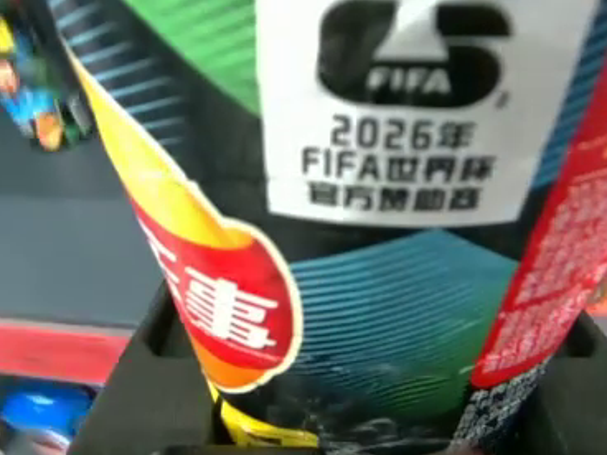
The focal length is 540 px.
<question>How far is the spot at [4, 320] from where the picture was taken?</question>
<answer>38.9 centimetres</answer>
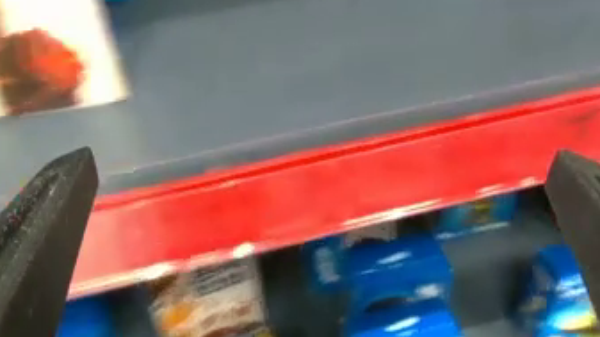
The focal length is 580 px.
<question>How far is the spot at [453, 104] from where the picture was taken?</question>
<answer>24.7 centimetres</answer>
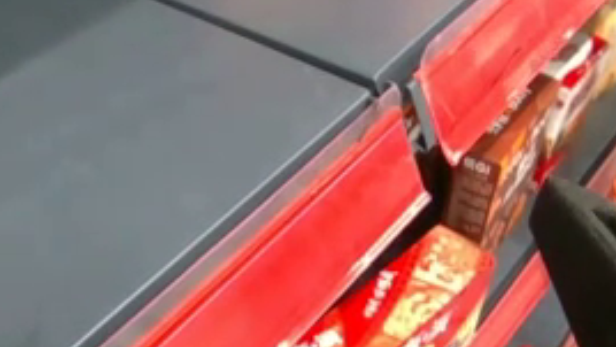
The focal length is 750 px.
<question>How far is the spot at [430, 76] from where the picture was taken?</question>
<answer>26.7 centimetres</answer>
